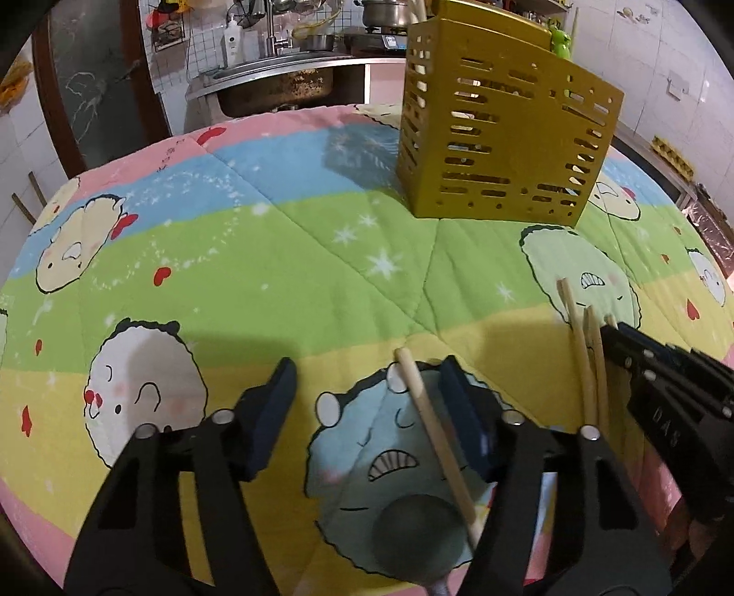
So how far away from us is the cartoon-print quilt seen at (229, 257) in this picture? approx. 0.157m
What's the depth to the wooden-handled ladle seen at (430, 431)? approx. 0.104m
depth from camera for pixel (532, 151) approx. 0.144m
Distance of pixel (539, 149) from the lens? approx. 0.142m
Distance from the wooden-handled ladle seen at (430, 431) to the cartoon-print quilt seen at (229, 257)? approx. 0.145m
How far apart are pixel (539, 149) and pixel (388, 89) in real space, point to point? approx. 1.032m
